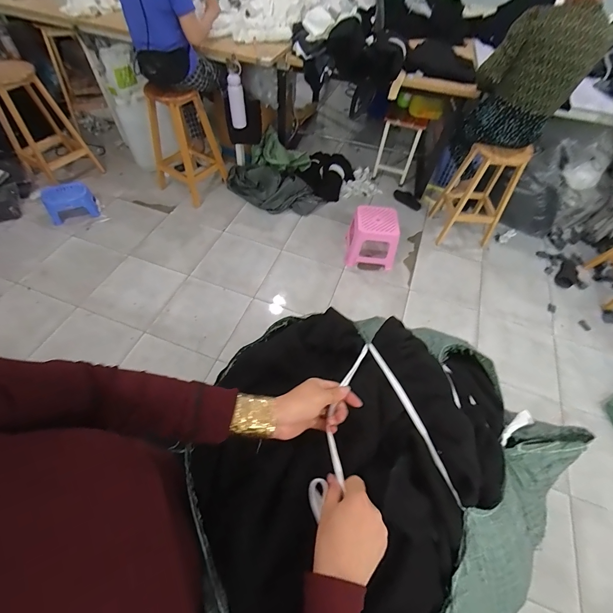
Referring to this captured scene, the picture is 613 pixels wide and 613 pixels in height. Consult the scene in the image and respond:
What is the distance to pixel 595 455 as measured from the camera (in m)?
1.394

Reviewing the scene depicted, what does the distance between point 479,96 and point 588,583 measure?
2.120 m

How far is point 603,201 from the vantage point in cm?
204.8

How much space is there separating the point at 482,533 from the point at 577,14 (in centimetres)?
178.6

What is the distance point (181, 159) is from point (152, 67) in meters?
0.644

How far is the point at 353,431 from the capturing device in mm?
457

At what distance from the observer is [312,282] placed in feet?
6.004

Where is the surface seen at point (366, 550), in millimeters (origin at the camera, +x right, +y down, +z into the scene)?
(60, 244, 318)

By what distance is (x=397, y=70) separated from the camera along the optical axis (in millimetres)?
1688

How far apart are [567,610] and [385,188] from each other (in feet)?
7.457

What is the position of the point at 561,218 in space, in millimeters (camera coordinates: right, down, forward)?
(1683, -581, 2090)

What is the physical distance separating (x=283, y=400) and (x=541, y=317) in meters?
1.944

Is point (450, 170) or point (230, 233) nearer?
point (230, 233)

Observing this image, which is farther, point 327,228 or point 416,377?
point 327,228

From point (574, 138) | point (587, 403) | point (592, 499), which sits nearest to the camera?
point (592, 499)

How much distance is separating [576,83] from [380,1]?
107.5 cm

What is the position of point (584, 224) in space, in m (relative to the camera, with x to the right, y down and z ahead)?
(1.887, -0.559, 2.150)

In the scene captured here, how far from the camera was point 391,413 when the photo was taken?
46.9cm

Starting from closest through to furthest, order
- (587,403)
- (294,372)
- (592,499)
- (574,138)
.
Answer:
(294,372) → (592,499) → (587,403) → (574,138)

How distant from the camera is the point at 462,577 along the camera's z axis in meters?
0.420

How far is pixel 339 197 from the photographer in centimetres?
220.1

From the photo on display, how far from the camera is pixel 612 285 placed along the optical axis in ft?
6.231
